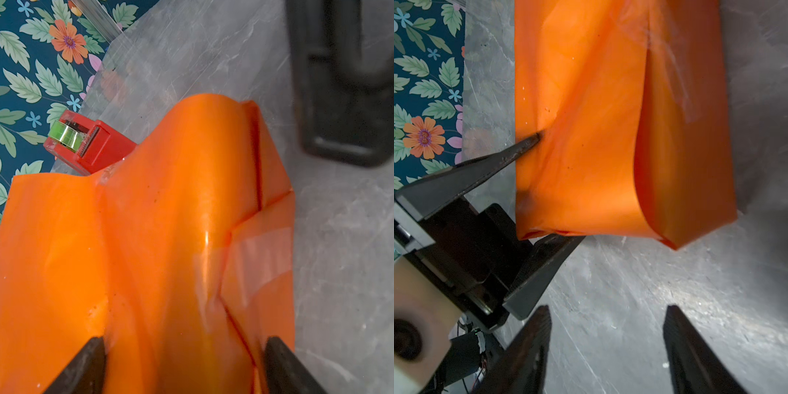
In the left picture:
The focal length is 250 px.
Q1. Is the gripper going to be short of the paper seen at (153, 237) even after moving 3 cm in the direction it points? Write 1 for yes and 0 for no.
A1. 0

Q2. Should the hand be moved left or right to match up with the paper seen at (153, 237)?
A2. Left

